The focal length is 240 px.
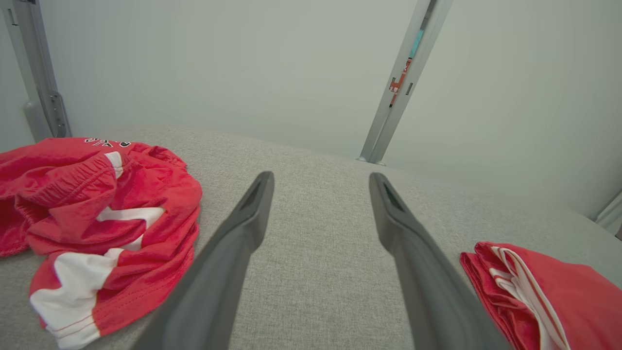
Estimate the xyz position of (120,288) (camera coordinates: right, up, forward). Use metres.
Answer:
(-0.133, -0.086, 0.160)

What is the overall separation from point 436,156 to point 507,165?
10.15 inches

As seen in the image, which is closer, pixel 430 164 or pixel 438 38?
pixel 438 38

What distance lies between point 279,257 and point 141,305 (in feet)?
0.36

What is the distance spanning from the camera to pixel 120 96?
0.70 m

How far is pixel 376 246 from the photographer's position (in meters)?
0.26

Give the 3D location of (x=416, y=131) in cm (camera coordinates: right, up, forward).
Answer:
(33.2, 10.8, 74.0)

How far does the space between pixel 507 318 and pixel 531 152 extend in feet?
2.65

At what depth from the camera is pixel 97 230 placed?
0.561ft

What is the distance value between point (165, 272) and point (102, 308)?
0.138 ft

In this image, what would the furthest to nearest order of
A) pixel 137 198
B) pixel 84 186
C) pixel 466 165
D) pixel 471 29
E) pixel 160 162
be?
1. pixel 466 165
2. pixel 471 29
3. pixel 160 162
4. pixel 137 198
5. pixel 84 186

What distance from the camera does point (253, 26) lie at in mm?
605

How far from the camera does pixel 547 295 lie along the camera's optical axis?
20.5cm

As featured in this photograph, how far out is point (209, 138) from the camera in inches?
15.86

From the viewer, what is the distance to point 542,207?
0.48 metres

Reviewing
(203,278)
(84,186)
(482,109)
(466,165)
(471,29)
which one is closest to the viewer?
(203,278)

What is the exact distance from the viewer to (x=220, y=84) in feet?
2.22

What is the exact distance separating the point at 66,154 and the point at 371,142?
0.69 metres

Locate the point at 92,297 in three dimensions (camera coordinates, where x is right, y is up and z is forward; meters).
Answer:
(-0.148, -0.089, 0.152)

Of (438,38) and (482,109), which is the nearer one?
(438,38)

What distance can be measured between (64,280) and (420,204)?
391mm

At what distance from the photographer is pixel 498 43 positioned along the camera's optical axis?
613 mm

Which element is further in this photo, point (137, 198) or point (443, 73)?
point (443, 73)
